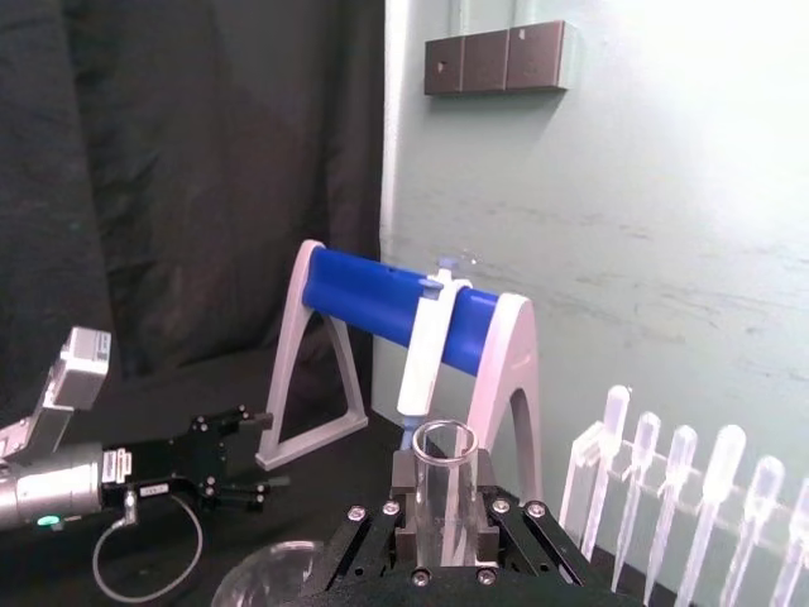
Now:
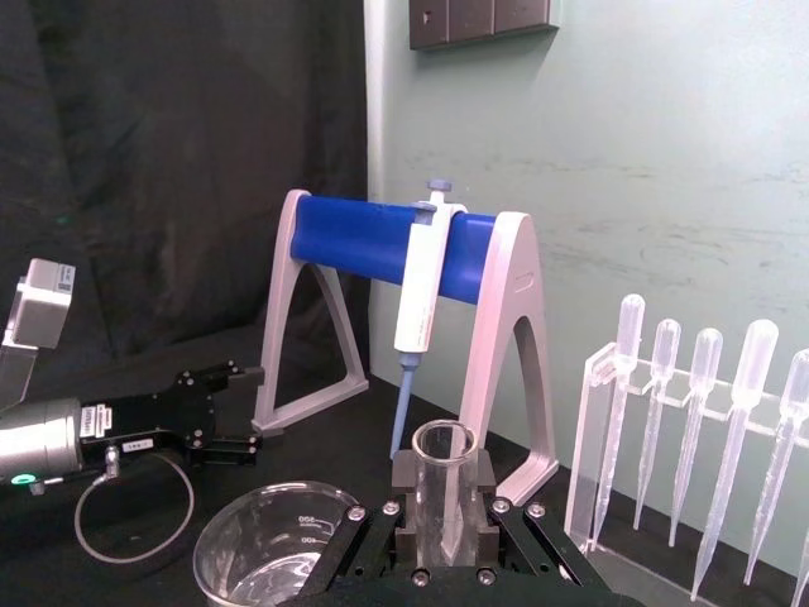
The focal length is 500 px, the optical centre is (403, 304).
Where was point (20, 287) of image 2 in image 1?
[64, 355]
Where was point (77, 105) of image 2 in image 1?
[105, 141]
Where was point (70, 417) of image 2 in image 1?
[94, 463]
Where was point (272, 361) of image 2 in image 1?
[279, 403]
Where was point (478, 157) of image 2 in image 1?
[484, 201]
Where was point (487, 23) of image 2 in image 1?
[499, 79]
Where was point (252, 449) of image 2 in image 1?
[260, 498]
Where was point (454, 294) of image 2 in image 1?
[456, 363]
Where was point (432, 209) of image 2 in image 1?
[440, 286]
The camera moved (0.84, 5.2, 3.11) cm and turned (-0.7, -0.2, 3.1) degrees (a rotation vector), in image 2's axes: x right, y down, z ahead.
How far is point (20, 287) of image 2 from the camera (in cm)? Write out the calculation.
Same point in image 1: (64, 355)
Lens distortion: small
With the camera's turn undone = (64, 355) rotated by (0.7, 0.2, -3.1) degrees = (70, 367)
Parallax in y = 367 - 287 = 80 px
Pixels from centre = 367 - 304 = 63 px
Depth = (focal length * move down - pixels from centre * move ahead) / parallax = (500 * 5.2 - 63 * 3.11) / 80 = (2600 - 195.93) / 80 = 2404.07 / 80 = 30.1 cm
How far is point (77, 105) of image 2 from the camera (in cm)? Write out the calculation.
Same point in image 1: (105, 141)
Lens distortion: small
With the camera's turn undone = (105, 141) rotated by (0.7, 0.2, -3.1) degrees = (98, 151)
Parallax in y = 151 - 105 = 46 px
Pixels from centre = 151 - 304 = -153 px
Depth = (focal length * move down - pixels from centre * move ahead) / parallax = (500 * 5.2 - (-153) * 3.11) / 46 = (2600 - (-475.83)) / 46 = 3075.83 / 46 = 66.9 cm
